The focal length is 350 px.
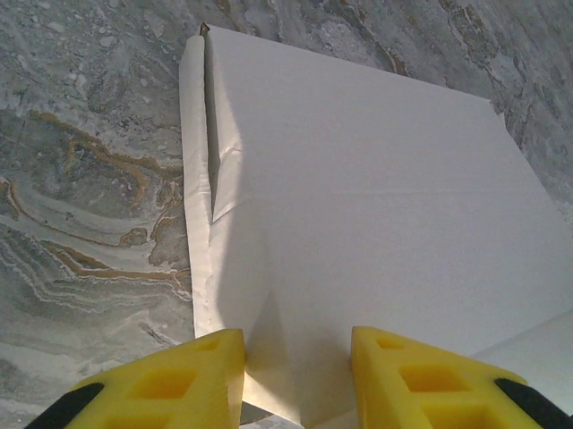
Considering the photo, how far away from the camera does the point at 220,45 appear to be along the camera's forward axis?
0.141m

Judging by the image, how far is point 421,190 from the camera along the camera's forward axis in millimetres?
156

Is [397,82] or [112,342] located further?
[397,82]

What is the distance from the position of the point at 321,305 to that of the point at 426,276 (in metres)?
0.051

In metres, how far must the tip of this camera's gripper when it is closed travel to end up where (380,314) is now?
0.037

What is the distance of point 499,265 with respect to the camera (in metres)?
0.160

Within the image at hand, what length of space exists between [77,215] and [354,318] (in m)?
0.099

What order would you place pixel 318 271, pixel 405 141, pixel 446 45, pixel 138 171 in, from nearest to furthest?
pixel 318 271, pixel 138 171, pixel 405 141, pixel 446 45

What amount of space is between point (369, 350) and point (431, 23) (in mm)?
250

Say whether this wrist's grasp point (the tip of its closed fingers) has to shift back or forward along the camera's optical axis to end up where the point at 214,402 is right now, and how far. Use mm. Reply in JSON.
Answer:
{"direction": "back", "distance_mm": 29}

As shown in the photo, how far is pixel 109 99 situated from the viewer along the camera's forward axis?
0.129 m

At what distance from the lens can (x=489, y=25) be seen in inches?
11.49

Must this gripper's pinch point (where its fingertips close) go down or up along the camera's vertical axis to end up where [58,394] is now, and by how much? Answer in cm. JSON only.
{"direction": "down", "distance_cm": 2.3}

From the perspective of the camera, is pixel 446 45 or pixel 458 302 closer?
pixel 458 302

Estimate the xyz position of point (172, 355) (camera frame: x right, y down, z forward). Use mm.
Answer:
(-25, 30, 75)

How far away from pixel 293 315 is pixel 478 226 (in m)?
0.111

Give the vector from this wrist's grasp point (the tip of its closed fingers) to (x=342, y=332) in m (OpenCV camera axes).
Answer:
(0.014, 0.000, 0.012)

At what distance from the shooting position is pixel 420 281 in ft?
0.432

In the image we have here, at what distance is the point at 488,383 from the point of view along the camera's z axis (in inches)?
2.40

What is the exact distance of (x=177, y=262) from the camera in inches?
5.40

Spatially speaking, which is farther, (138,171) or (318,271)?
(138,171)

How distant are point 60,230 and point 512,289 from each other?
185 millimetres

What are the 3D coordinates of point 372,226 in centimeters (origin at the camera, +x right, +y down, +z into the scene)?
(3.1, 0.4, 13.2)

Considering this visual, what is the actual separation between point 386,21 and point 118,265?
208mm

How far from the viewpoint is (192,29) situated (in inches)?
5.85

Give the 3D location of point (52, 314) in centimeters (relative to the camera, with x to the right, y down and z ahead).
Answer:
(-7.8, 3.2, 11.4)

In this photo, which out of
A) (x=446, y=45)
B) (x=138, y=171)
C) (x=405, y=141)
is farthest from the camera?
(x=446, y=45)
